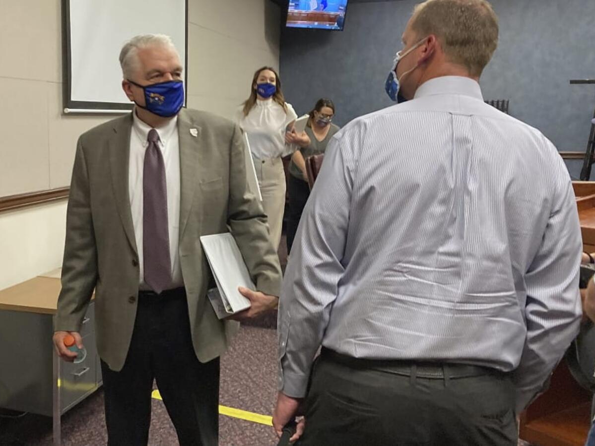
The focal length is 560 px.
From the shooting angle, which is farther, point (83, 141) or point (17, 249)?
point (17, 249)

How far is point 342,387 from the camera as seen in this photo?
1058 millimetres

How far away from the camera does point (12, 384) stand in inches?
93.4

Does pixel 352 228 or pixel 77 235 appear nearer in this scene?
pixel 352 228

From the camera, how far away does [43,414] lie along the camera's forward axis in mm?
2332

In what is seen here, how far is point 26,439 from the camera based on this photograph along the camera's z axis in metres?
2.40

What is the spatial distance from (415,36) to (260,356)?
2364 millimetres

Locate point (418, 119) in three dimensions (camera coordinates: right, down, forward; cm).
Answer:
(23, -20, 107)

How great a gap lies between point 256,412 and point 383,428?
1.67 metres

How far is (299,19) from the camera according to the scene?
21.5 ft

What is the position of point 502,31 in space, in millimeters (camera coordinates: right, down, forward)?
(2284, -2135, 6279)

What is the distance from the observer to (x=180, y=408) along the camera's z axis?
163 cm

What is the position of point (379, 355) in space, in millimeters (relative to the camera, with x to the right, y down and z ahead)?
(149, 242, 1028)

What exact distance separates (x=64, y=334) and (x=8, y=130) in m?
1.37

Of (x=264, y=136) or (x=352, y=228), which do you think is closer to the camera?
(x=352, y=228)

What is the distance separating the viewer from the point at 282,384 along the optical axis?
119 cm

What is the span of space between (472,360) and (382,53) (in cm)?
616

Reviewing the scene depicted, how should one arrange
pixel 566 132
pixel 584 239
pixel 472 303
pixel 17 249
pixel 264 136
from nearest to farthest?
pixel 472 303 < pixel 584 239 < pixel 17 249 < pixel 264 136 < pixel 566 132

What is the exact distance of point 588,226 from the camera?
7.31 feet

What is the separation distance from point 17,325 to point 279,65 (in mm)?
5395

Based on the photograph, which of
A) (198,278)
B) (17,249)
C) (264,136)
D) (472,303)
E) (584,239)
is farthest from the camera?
(264,136)

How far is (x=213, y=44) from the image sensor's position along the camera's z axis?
5.01m

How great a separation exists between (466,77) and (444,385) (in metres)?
0.59
